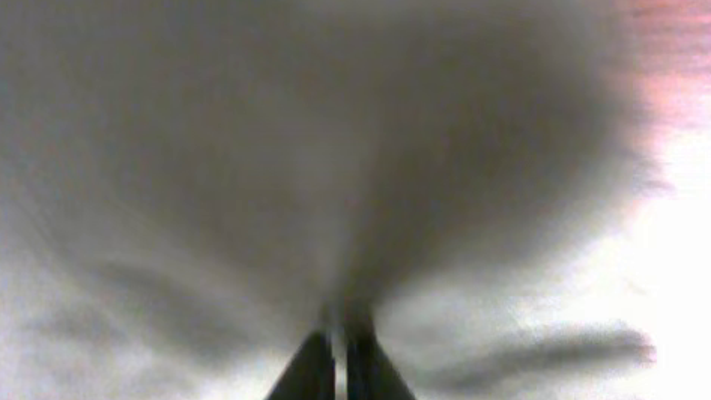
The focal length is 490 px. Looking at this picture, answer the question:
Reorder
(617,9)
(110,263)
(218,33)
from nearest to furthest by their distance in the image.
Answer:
(617,9) → (218,33) → (110,263)

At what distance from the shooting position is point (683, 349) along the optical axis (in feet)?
0.288

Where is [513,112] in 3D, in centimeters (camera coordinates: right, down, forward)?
(2.6, -1.4, 8.0)

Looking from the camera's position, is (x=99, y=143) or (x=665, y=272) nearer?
(x=665, y=272)

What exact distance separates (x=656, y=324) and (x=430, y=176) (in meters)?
0.047

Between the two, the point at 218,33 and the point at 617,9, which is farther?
the point at 218,33

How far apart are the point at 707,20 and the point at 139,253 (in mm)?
118

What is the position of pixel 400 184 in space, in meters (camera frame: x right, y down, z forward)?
(0.008, -0.003, 0.091)

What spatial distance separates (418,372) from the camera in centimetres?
10.8

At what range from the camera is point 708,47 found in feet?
0.212

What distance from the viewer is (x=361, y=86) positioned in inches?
3.38

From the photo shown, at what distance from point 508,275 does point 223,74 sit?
0.066 meters

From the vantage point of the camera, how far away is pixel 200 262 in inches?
4.44

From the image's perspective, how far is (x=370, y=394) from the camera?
0.225 ft

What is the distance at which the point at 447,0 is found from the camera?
0.247 feet

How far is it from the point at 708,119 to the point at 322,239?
2.66 inches

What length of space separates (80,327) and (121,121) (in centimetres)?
6.7

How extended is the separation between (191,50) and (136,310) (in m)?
0.072

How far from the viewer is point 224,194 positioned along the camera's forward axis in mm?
103

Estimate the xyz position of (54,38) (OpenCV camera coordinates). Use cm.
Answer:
(-6.3, -3.4, 9.8)

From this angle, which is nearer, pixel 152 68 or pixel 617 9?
pixel 617 9

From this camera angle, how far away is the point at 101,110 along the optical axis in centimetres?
10.3

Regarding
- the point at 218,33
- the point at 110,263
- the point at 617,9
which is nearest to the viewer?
the point at 617,9
